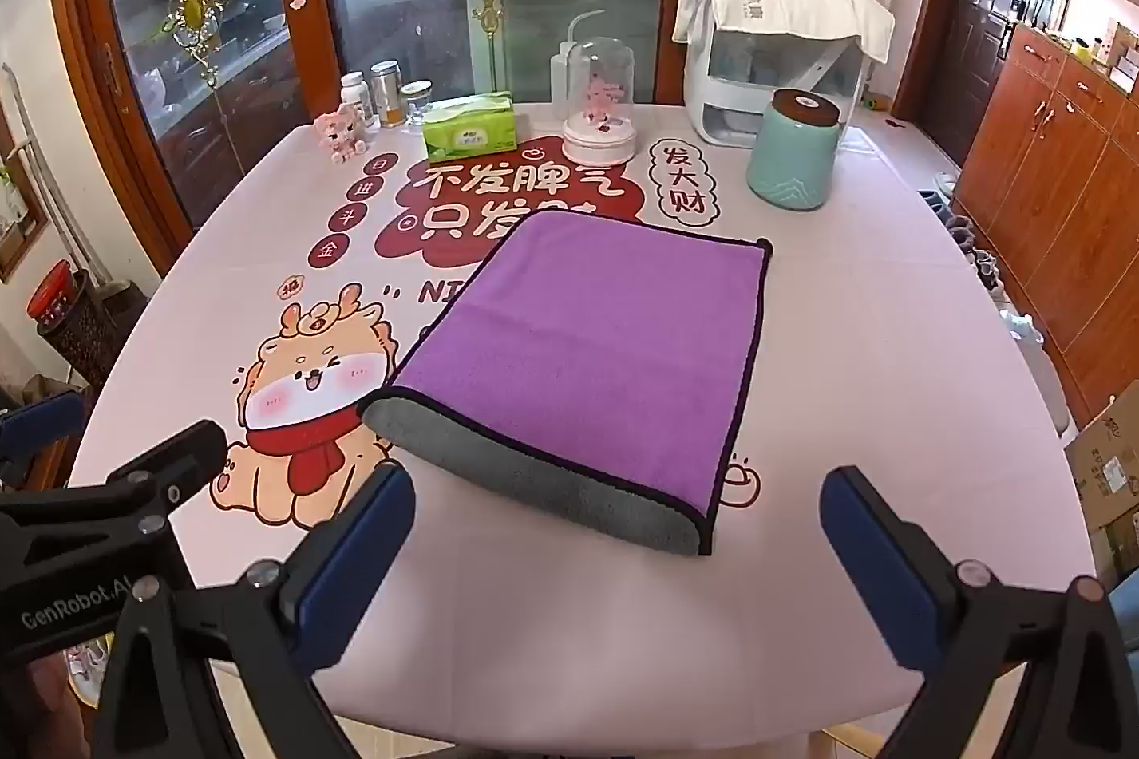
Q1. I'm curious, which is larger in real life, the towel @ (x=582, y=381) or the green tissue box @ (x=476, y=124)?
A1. The towel

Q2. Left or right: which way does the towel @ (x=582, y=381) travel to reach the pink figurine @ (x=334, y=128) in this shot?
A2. Left

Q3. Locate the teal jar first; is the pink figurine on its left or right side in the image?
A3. Left

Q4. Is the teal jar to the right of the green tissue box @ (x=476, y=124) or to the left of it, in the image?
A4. Right

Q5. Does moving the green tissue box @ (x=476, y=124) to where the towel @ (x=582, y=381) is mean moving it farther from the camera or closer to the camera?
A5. Closer

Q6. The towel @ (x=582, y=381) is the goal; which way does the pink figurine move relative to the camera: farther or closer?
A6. Closer

